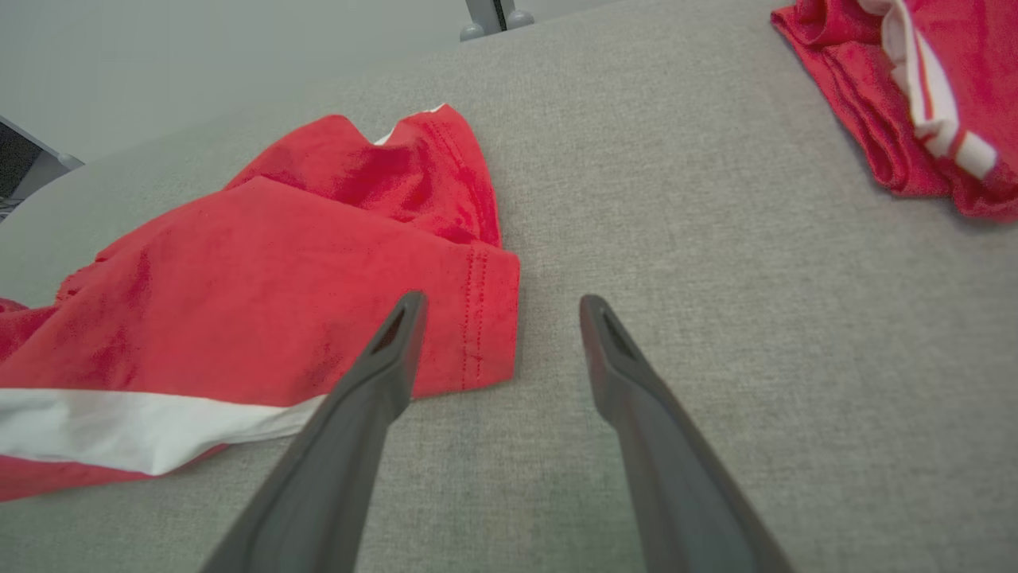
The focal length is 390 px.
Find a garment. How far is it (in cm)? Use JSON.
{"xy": [188, 348], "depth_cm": 15.7}
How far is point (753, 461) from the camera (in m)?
0.121
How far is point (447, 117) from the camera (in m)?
0.215
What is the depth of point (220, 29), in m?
0.551
